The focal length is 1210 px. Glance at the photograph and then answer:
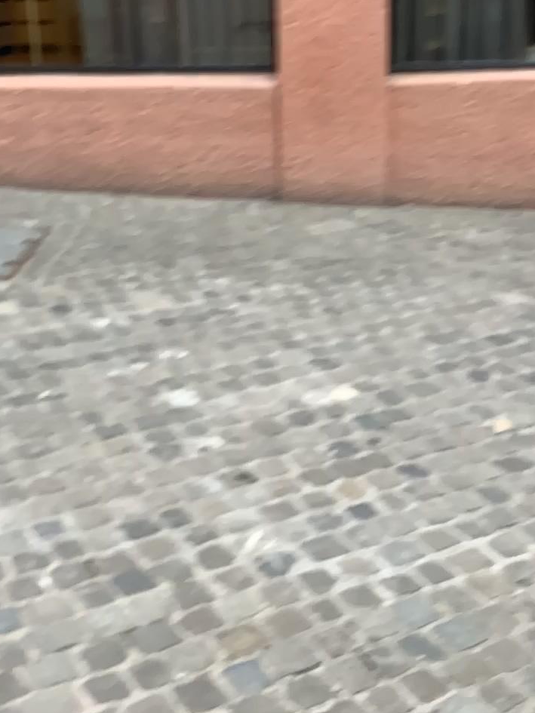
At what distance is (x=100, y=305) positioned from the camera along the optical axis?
166 inches

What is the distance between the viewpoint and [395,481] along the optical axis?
121 inches

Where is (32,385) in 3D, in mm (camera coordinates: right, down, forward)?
(-686, 85, 3603)

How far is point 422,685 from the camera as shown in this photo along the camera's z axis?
2339 millimetres

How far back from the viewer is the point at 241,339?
392cm

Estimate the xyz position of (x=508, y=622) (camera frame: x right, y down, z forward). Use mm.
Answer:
(507, 562, 2522)

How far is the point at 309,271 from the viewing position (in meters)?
4.57

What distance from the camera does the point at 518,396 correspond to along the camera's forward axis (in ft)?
11.6

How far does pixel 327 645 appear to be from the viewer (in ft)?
8.07

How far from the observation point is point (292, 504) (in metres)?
2.97

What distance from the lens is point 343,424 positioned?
3.36 metres

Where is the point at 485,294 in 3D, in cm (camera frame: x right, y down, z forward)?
(78, -22, 432)
